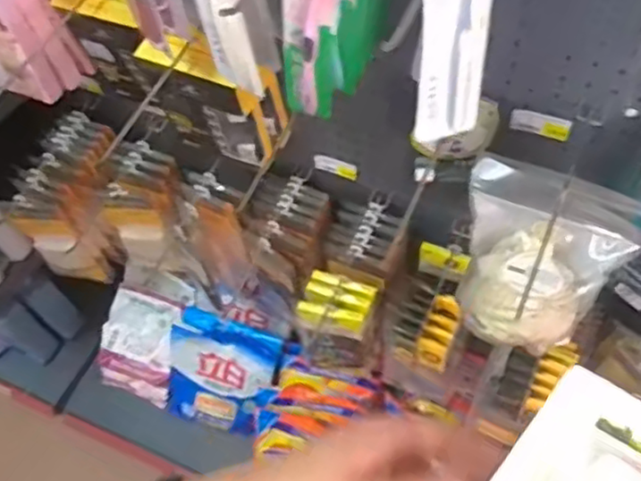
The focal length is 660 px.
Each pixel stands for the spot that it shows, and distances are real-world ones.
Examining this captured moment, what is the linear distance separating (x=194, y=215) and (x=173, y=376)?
45.6cm

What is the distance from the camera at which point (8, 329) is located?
4.248ft

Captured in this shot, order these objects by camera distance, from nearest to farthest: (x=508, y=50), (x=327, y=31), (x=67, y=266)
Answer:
(x=327, y=31) < (x=508, y=50) < (x=67, y=266)

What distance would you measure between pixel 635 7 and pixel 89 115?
794 mm

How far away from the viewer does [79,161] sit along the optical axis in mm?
1056

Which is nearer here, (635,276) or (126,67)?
(635,276)

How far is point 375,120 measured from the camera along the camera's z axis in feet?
2.781

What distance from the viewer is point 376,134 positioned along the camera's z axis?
86.4cm

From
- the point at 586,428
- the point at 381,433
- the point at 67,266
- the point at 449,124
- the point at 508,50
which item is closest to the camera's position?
the point at 586,428

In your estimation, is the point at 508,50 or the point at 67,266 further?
the point at 67,266

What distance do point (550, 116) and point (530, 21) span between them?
121 millimetres

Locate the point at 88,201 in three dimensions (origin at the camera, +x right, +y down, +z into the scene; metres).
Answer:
(-0.361, -0.061, 1.055)

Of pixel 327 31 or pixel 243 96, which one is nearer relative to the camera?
pixel 327 31

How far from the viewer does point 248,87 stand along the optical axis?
645mm

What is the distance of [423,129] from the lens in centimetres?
59.2

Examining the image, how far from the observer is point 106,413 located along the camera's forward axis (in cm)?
136.0

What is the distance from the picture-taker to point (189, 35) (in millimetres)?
713

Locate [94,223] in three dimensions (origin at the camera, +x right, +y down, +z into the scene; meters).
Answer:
(-0.363, -0.028, 1.085)

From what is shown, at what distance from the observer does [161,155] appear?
3.369 ft

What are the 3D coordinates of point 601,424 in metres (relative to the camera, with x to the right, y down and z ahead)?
(0.144, 0.094, 0.334)

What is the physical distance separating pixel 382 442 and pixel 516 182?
1.150 feet

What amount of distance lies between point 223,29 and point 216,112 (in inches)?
7.65

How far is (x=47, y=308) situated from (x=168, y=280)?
0.254m
